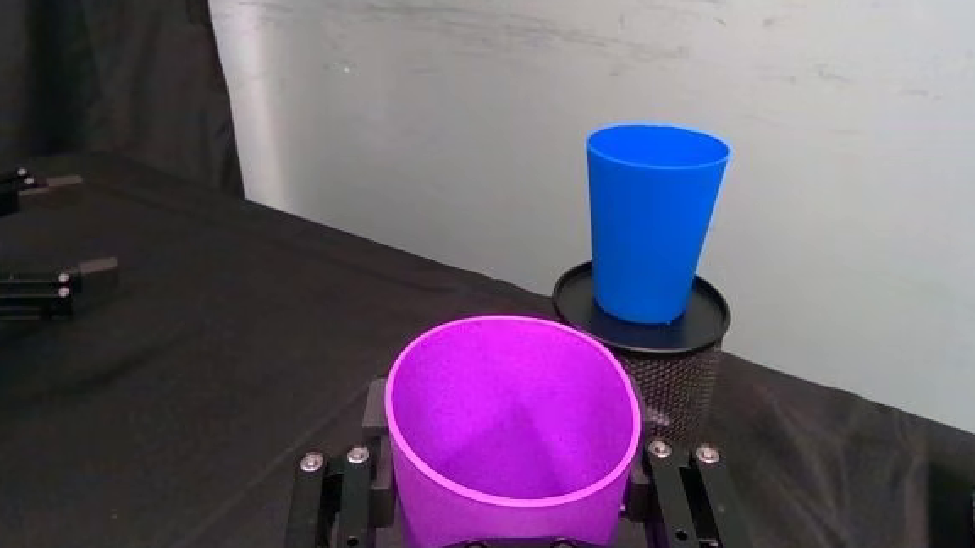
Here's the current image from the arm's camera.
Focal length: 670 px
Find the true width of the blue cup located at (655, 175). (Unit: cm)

5.1

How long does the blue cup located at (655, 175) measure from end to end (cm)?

9.6

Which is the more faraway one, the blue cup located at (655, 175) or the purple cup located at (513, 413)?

blue cup

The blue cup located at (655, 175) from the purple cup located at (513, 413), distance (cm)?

14.5

